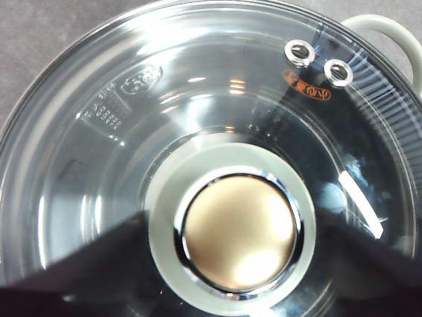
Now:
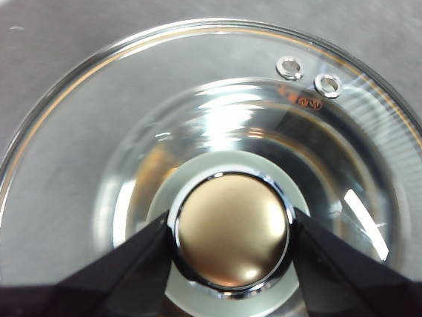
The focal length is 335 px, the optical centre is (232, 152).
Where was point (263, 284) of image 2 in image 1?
moved
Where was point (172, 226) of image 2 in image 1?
moved
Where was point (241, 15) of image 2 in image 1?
out of view
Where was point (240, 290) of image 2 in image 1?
moved
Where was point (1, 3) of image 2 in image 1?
out of view
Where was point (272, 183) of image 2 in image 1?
moved
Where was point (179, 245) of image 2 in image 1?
moved
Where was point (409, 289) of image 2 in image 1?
on the gripper
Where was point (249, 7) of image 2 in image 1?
out of view
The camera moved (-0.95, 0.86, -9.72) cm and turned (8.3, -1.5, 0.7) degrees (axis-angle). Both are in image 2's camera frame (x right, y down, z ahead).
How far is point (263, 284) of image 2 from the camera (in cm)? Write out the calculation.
Match in image 1: it moved, so can't triangulate
Estimated depth ~ 10.3 cm
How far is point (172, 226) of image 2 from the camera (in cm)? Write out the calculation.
Match in image 1: it moved, so can't triangulate
Estimated depth ~ 11.4 cm
